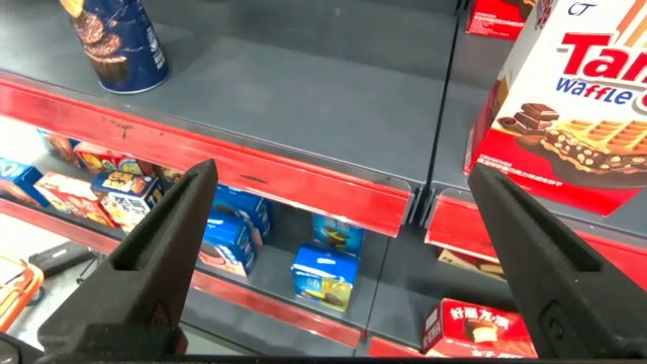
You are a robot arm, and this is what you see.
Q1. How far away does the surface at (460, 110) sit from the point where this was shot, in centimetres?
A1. 31.6 centimetres or so.

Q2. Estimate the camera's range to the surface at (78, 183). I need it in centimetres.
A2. I'd estimate 63.3 centimetres.

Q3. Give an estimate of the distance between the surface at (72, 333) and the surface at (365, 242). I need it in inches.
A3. Roughly 25.2 inches.

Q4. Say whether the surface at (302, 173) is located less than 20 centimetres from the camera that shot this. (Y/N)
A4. N.

